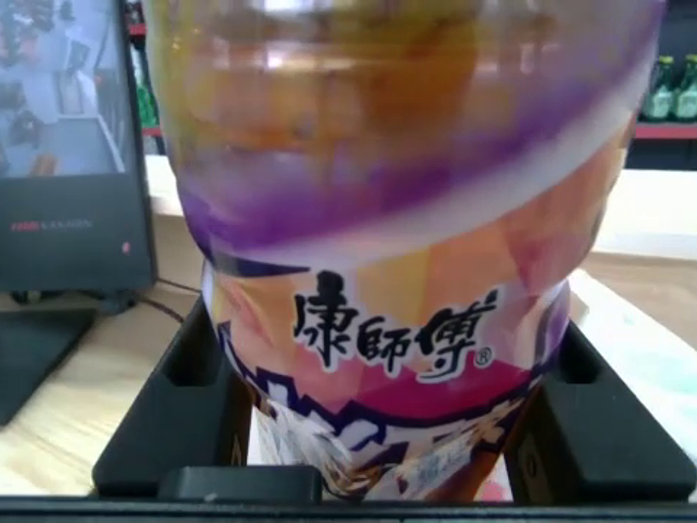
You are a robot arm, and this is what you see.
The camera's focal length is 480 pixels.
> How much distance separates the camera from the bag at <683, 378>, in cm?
23.8 cm
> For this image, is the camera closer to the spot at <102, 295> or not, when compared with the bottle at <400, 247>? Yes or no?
No
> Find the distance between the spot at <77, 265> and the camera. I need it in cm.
40.9 cm
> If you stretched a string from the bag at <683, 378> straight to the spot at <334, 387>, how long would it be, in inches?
9.5 in
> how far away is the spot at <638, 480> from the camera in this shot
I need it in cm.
6.6 cm
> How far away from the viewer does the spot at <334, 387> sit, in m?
0.067 m
